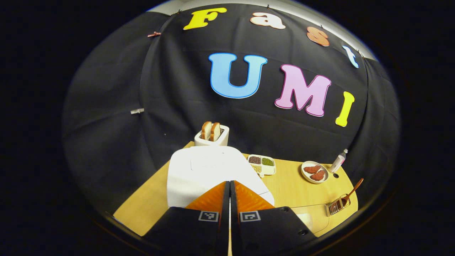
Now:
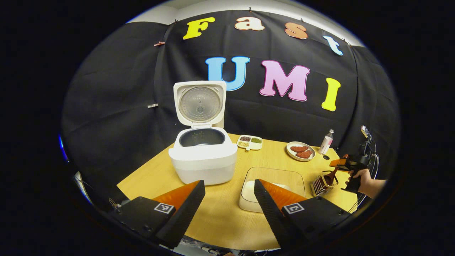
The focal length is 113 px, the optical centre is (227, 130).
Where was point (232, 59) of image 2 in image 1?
[245, 57]
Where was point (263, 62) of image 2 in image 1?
[282, 66]
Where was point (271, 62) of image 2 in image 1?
[291, 67]
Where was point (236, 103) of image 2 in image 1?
[245, 114]
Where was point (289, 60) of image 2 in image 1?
[311, 68]
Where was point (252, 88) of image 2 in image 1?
[267, 97]
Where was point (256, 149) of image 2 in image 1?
[271, 174]
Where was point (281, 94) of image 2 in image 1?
[299, 107]
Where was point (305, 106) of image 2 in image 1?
[320, 122]
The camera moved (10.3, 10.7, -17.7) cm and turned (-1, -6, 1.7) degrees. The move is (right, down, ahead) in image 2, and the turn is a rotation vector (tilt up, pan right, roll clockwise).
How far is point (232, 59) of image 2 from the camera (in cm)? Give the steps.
In image 1: (245, 57)
Lens distortion: too large to triangulate
Depth by eye ~ 67.6 cm
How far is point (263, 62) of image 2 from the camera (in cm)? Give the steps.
In image 1: (282, 66)
Lens distortion: too large to triangulate
Depth by eye ~ 62.5 cm
